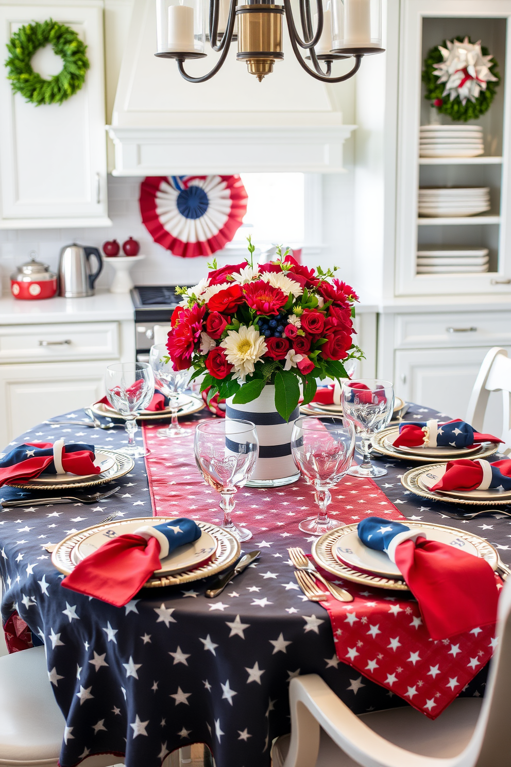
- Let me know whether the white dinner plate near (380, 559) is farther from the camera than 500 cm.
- No
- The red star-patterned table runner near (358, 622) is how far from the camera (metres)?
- Looks like 1.934 m.
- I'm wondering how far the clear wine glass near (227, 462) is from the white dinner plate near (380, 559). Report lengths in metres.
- 0.330 m or so.
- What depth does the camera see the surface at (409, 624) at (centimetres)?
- Looks like 195.1 cm.
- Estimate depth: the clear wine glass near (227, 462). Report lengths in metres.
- The camera is 2.164 m from the clear wine glass near (227, 462).
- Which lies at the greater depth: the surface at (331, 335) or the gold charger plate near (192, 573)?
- The surface at (331, 335) is farther.
